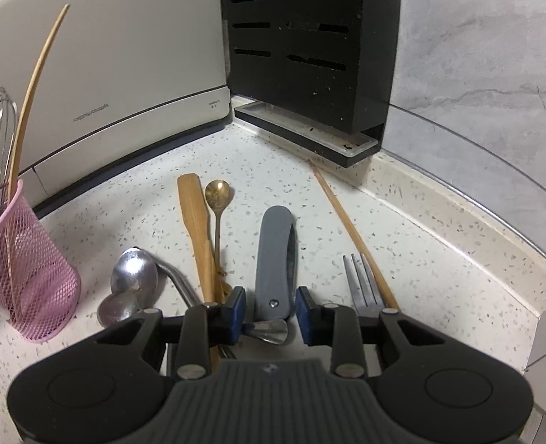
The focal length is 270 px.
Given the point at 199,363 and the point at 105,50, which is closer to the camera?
the point at 199,363

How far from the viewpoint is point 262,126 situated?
0.269 meters

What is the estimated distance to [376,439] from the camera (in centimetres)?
3.2

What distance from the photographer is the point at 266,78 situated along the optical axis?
22.7cm

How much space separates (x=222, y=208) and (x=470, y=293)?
8.79 inches

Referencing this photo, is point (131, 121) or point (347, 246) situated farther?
point (131, 121)

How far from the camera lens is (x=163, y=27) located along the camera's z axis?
235 millimetres

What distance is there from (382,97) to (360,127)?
3.6 centimetres

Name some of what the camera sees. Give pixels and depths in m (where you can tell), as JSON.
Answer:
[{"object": "raised counter lip", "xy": [474, 231], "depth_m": 0.175}, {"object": "gold spoon", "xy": [218, 203], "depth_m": 0.240}, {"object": "pink mesh cup", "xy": [26, 275]}, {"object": "chopstick", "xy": [352, 231], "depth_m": 0.213}, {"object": "fork", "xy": [362, 282], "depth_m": 0.178}, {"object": "wooden spatula", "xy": [196, 231], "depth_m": 0.216}]

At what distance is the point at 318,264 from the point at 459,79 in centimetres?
17.8

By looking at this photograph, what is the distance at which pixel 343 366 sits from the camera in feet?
0.187

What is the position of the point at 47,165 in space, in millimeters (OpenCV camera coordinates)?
(-262, -68, 226)

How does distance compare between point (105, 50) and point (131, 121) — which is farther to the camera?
point (131, 121)

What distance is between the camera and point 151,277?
0.564 feet

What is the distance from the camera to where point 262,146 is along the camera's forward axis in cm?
32.7

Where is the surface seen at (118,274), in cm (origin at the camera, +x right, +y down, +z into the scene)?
(-11.1, 3.7, 16.8)

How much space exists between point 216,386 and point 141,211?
0.232m

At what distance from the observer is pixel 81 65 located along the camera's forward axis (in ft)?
0.649
